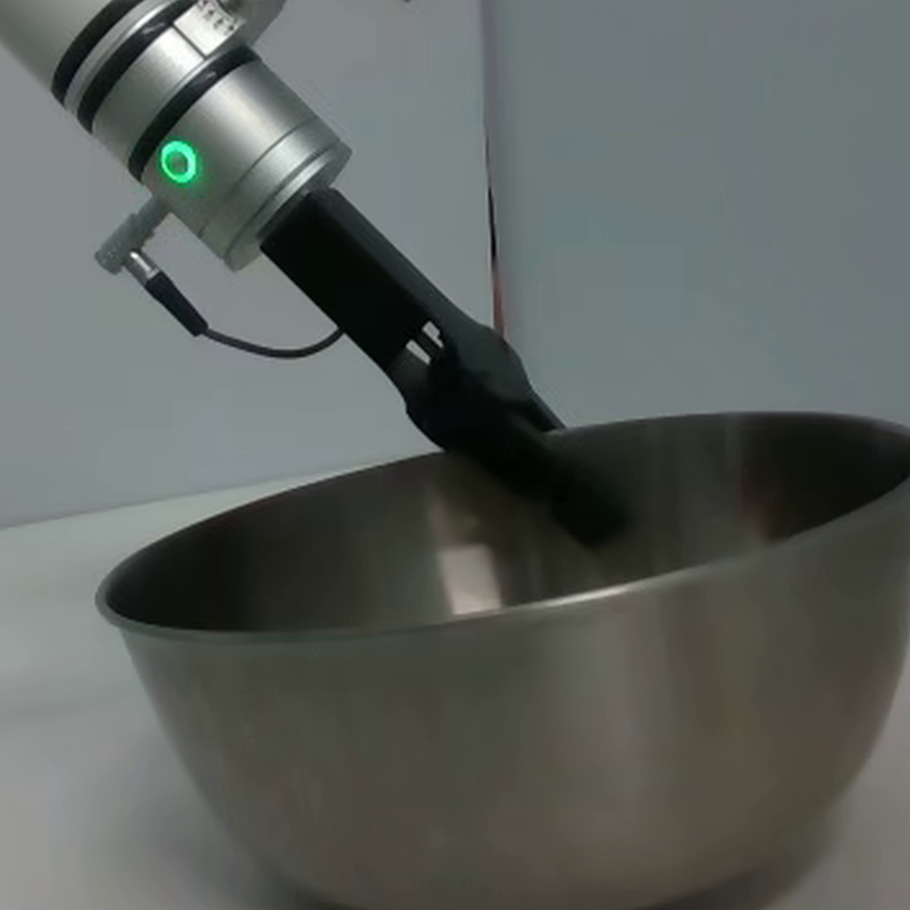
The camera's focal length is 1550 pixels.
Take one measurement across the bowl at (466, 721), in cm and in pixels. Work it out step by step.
Actual size ~ 17.2 cm
Opposite edges: (175, 749), (909, 615)
Size in pixels = sqrt((909 - 175)**2 + (749 - 615)**2) = 746 px
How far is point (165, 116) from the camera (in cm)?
49.2
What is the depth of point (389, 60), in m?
0.941
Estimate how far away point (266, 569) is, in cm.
48.0
